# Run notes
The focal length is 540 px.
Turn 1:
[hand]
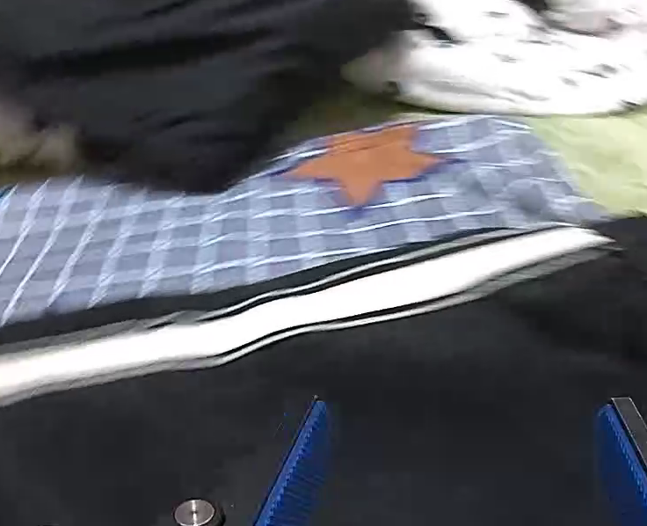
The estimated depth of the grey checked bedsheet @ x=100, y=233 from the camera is 18.7 inches.
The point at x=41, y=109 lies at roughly 20.2 inches from the camera.
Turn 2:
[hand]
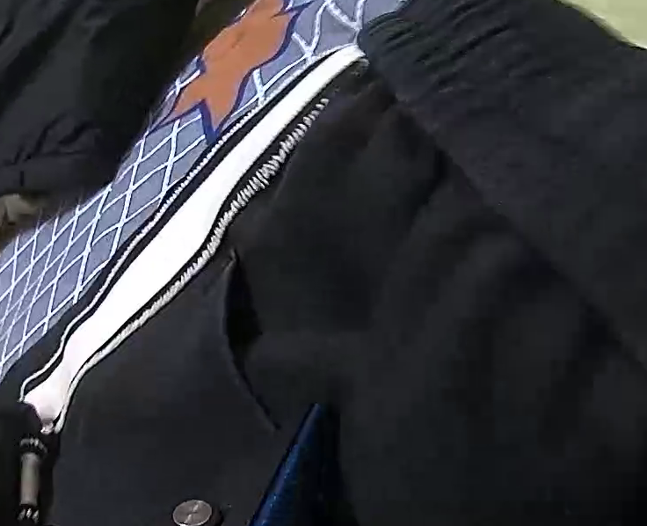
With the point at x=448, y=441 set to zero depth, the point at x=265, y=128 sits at 3.5 inches.
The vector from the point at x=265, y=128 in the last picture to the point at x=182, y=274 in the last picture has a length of 2.4 inches.
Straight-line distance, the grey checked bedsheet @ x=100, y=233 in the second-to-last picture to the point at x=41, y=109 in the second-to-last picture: 6.8 inches.
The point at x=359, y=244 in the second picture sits 5.6 inches from the camera.
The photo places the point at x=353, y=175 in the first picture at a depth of 20.6 inches.
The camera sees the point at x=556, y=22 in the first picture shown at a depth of 34.7 inches.
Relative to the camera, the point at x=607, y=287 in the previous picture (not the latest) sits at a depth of 10.3 inches.
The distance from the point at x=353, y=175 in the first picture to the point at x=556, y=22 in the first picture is 25.6 inches.
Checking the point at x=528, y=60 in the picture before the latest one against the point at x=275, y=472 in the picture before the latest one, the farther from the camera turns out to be the point at x=528, y=60 in the picture before the latest one.
